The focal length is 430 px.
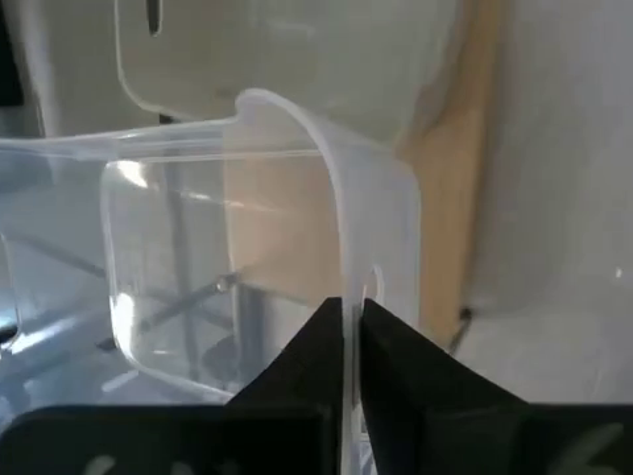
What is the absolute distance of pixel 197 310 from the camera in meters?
0.29

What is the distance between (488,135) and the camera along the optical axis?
28.8cm

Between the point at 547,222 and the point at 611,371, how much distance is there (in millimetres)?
113

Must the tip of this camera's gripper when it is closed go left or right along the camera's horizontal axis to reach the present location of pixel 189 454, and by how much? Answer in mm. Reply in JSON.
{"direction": "left", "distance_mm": 19}

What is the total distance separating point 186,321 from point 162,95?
0.499 feet

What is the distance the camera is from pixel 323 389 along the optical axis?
6.2 cm

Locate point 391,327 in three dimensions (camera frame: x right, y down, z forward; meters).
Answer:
(0.015, 0.018, 0.086)

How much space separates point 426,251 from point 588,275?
0.11 meters

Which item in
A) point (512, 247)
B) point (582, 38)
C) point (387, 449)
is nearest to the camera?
point (387, 449)

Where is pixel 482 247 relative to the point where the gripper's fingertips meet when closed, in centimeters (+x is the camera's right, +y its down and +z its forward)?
(11.2, -1.3, 20.4)

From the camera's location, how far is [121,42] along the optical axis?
27.2 cm

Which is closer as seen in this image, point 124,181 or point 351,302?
point 351,302

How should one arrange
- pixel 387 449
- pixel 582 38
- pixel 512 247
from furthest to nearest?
pixel 512 247 > pixel 582 38 > pixel 387 449

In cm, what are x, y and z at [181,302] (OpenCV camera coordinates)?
(-9.1, 4.4, 28.7)

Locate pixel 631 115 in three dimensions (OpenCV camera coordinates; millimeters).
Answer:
(180, -70, 245)

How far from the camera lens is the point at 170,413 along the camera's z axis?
35mm

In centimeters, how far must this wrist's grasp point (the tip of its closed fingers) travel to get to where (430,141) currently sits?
18.6

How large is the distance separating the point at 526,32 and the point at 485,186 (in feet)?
0.32

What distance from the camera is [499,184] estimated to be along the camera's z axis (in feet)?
0.96

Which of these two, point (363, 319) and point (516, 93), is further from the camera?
point (516, 93)

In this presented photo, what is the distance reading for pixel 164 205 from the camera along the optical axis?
270 mm

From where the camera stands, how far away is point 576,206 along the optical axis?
27.3 cm

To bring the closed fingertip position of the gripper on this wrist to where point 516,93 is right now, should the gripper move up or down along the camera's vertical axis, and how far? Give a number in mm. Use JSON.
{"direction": "up", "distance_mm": 112}

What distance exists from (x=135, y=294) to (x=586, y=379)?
320 millimetres

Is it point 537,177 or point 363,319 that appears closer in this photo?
point 363,319

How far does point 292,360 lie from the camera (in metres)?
0.07

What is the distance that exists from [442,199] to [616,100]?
0.364ft
